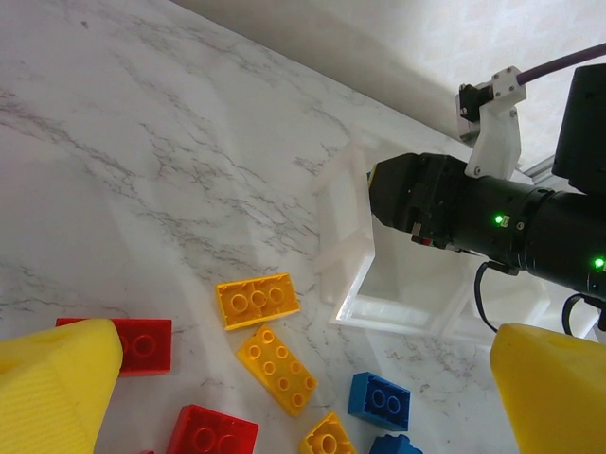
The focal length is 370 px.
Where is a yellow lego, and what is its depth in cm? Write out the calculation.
Position in the image: (282, 375)
Edges: (249, 338), (307, 402)
Span in the image = √((307 - 249)² + (402 - 338)²) = 86 px
Physical span ≈ 6.4 cm
Distance = focal length · physical span / span in the image = 370 · 6.4 / 86 = 27.5 cm
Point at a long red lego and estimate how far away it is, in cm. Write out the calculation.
Position in the image: (146, 338)
Edges: (142, 319), (142, 374)
Span in the image = 374 - 319 = 55 px
Physical span ≈ 3.2 cm
Distance = focal length · physical span / span in the image = 370 · 3.2 / 55 = 21.5 cm
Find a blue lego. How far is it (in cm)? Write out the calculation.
Position in the image: (380, 402)
Edges: (350, 389), (408, 414)
Span in the image = √((408 - 350)² + (414 - 389)²) = 63 px
Physical span ≈ 5.2 cm
Distance = focal length · physical span / span in the image = 370 · 5.2 / 63 = 30.5 cm
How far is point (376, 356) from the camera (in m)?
0.34
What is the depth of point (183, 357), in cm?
25.4
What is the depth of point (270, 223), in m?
0.34
